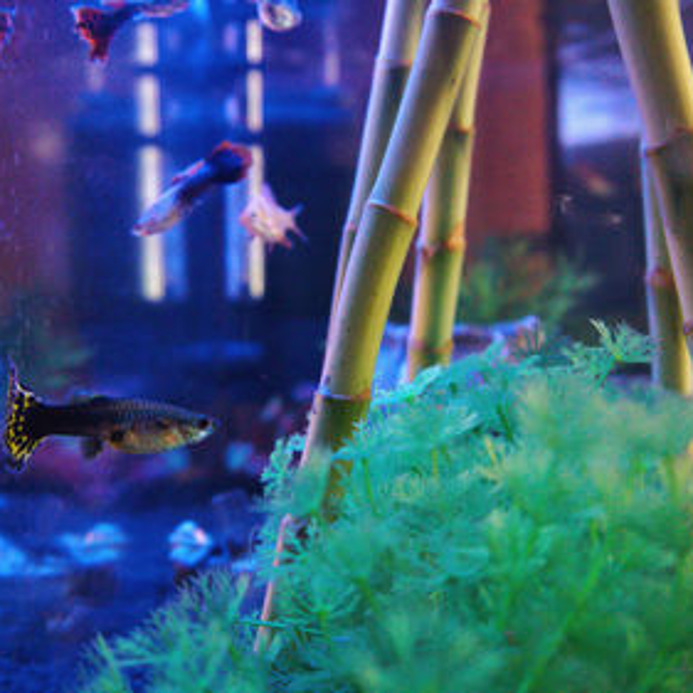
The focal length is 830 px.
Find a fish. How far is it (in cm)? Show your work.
Pixel: (97, 425)
Opposite edges: (6, 422), (215, 427)
Size in pixels = sqrt((215 - 6)^2 + (427 - 422)^2) = 209 px
True size: about 3.9 cm
Depth = focal length * true size / size in pixels = 830 * 3.9 / 209 = 15.5 cm
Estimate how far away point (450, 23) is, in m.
0.134
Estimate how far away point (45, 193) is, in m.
0.192
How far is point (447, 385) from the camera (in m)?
0.133
